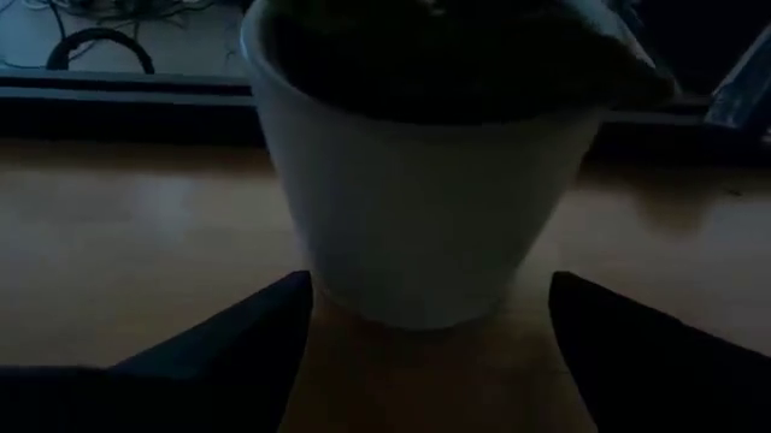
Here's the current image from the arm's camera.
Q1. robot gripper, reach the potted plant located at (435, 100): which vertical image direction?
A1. up

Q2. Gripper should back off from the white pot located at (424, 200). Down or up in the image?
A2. down

